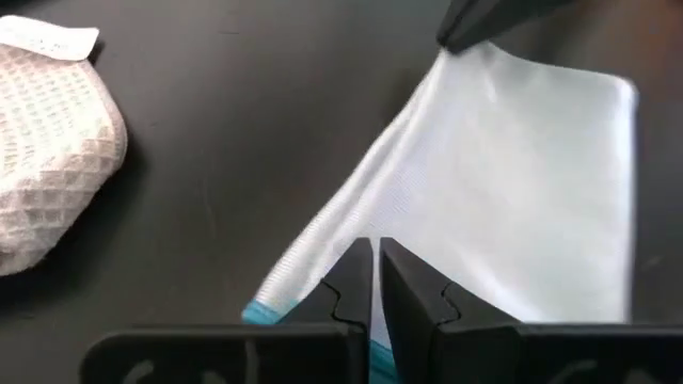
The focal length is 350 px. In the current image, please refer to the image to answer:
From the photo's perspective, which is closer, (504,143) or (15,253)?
(15,253)

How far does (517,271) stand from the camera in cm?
13.3

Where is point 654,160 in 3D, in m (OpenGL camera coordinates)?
(0.153, 0.017, -0.169)

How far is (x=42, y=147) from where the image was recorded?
15.0 cm

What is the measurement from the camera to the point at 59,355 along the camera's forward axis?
4.57 inches

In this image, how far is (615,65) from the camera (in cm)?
21.3

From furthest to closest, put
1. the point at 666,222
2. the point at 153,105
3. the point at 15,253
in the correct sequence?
the point at 153,105 > the point at 666,222 > the point at 15,253

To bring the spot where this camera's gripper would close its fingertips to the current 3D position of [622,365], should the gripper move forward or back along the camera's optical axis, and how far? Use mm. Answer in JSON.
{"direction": "back", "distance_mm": 73}

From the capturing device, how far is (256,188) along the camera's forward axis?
0.16 metres

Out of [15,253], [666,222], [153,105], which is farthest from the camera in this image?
[153,105]

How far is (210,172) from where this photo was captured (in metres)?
0.16

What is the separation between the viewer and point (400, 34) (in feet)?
0.76

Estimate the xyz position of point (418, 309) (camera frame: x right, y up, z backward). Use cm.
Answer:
(1.4, -2.2, -6.7)

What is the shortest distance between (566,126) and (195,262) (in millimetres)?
185

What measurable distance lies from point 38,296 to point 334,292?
0.13 meters

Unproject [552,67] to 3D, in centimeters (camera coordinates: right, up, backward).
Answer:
(12.0, 7.4, -19.8)

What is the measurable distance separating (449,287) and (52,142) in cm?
17.4

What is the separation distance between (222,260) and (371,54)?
0.16m

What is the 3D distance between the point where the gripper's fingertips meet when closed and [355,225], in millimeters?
33

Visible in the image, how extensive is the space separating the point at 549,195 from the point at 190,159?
0.547 feet

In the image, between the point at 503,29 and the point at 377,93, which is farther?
the point at 377,93

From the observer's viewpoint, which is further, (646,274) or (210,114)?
(210,114)

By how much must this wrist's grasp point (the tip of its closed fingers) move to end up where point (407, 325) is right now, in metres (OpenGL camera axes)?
(0.004, -0.010, 0.034)

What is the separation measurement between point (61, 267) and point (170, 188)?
0.165 feet

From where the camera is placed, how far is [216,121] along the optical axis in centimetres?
18.3

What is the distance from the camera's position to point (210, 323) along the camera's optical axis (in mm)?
123

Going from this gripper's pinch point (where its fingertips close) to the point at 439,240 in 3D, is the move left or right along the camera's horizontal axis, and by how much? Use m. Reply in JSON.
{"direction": "right", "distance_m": 0.028}
